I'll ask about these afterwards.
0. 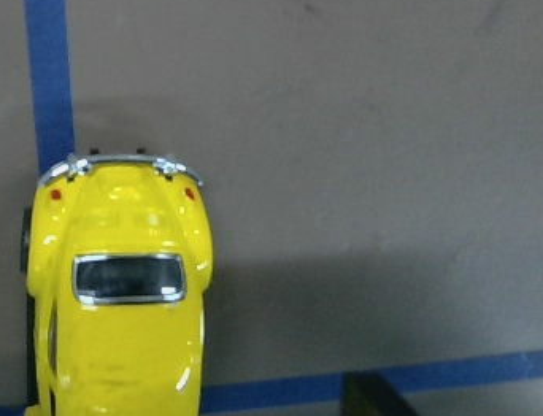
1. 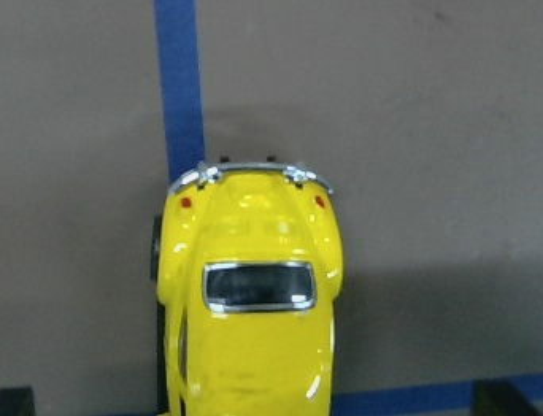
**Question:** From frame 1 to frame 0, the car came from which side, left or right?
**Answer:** right

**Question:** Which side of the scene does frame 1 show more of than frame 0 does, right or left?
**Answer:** left

